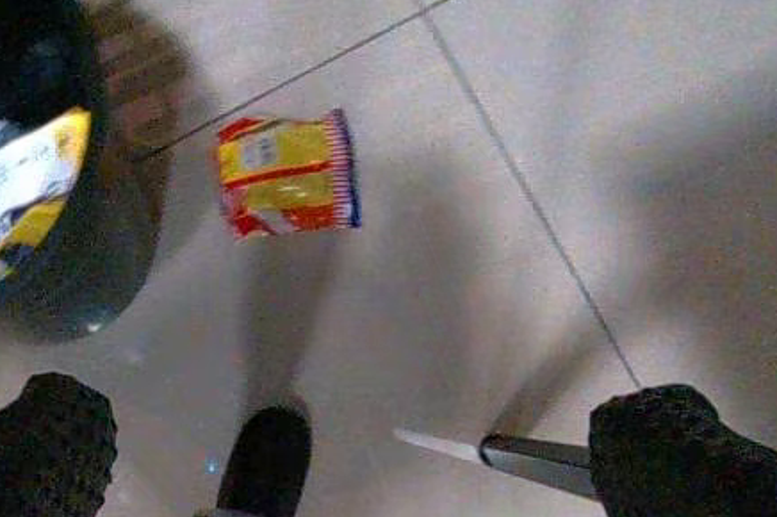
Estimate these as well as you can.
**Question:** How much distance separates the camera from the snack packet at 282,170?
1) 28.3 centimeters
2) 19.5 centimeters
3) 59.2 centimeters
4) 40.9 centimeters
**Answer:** 3) 59.2 centimeters

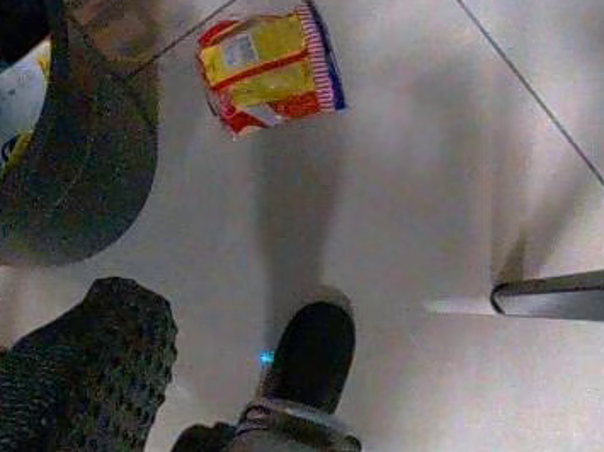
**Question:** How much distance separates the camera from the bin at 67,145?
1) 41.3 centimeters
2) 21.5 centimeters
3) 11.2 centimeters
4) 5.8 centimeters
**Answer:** 1) 41.3 centimeters

